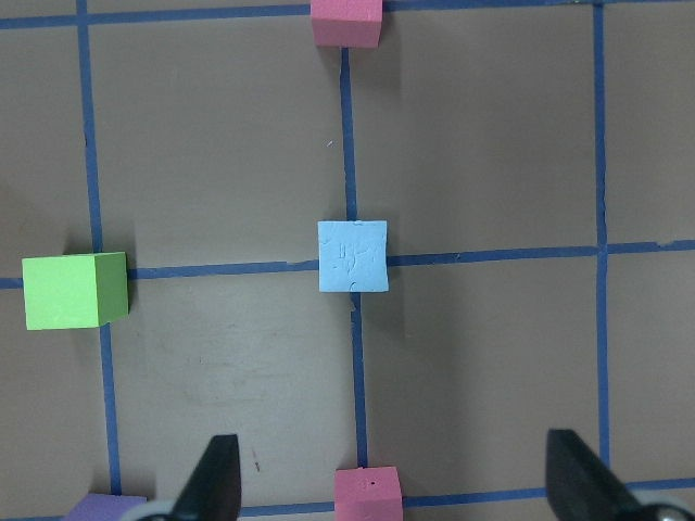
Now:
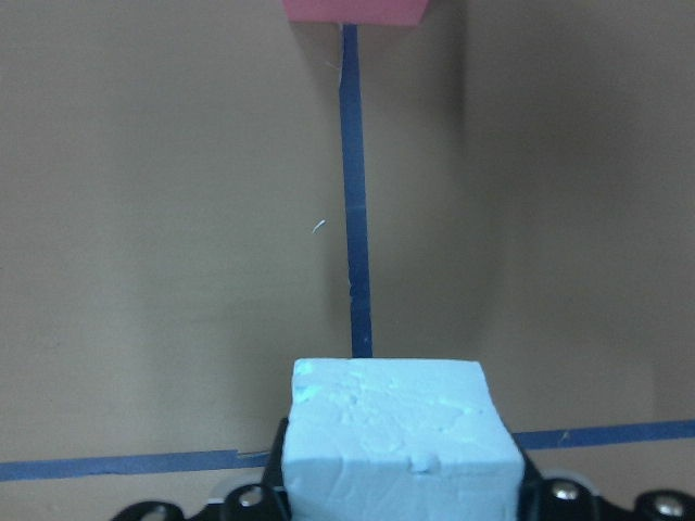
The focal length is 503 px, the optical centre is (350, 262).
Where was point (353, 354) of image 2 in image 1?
[346, 211]
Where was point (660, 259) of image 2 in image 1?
[502, 161]
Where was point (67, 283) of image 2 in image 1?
[205, 173]
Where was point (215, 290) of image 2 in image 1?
[278, 176]
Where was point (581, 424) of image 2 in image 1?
[466, 249]
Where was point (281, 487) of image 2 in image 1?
on the gripper
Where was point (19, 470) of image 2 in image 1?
[174, 271]
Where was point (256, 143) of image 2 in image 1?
[299, 103]
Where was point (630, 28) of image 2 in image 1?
[480, 48]
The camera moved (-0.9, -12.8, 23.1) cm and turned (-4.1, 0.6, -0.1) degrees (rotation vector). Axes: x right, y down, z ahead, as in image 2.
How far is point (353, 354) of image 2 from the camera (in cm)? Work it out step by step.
In image 1: (346, 211)
Lens distortion: small
Corrected for the turn = (346, 211) rotated by (4.1, -0.6, 0.1) degrees = (341, 174)
Shift in y = 174 - 354 = -180 px
Pixels from centre = 174 - 262 = -88 px
Depth = (focal length * move down - pixels from centre * move ahead) / shift = (503 * (-12.8) - (-88) * 23.1) / (-180) = (-6438.4 - (-2032.8)) / (-180) = -4405.6 / (-180) = 24.5 cm
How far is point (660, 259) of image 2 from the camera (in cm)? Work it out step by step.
In image 1: (502, 161)
Lens distortion: small
Corrected for the turn = (502, 161) rotated by (4.1, -0.6, 0.1) degrees = (499, 124)
Shift in x = 499 - 660 = -161 px
Pixels from centre = 499 - 350 = 149 px
Depth = (focal length * move right - pixels from centre * move ahead) / shift = (503 * (-0.9) - 149 * 23.1) / (-161) = (-452.7 - 3441.9) / (-161) = -3894.6 / (-161) = 24.2 cm
